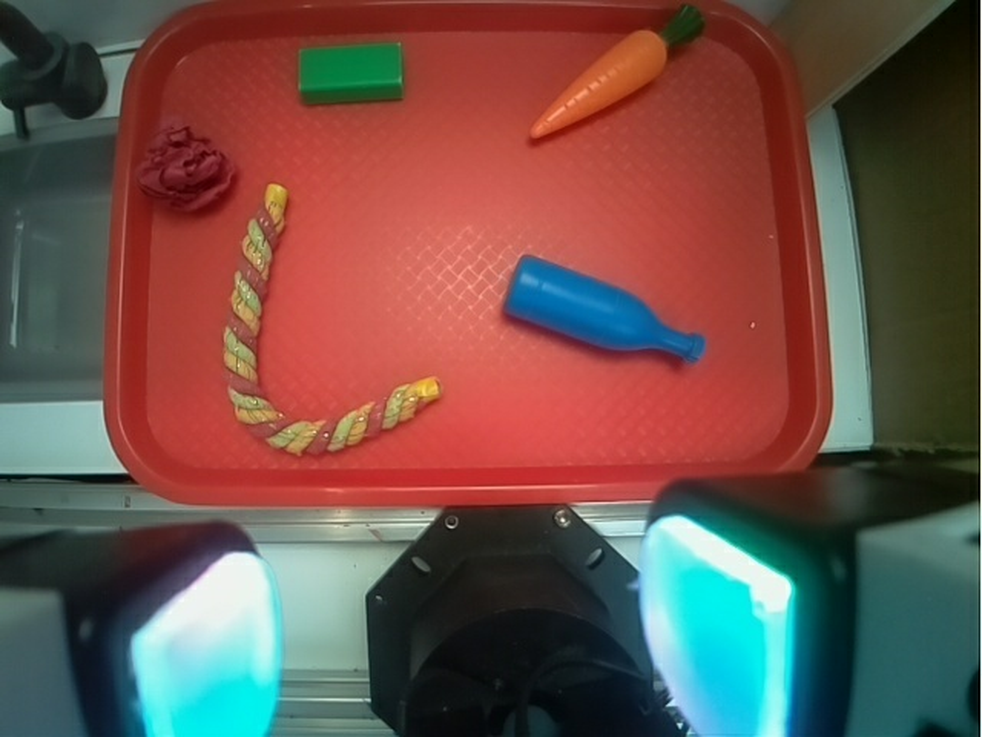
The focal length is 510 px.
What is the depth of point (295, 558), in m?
0.270
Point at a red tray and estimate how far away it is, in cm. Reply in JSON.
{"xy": [459, 461], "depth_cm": 27.3}
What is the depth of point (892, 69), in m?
0.247
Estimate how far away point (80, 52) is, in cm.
27.0
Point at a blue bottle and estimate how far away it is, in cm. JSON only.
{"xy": [599, 310], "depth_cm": 25.1}
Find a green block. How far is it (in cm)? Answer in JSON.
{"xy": [353, 74], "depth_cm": 27.3}
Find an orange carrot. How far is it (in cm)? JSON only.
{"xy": [608, 86], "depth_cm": 26.8}
